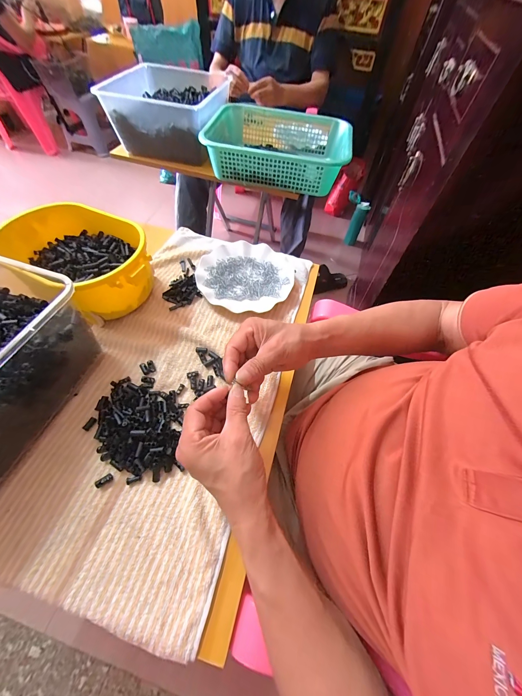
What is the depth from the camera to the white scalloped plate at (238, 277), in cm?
50.1
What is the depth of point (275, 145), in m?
0.685
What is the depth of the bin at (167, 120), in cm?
78.2
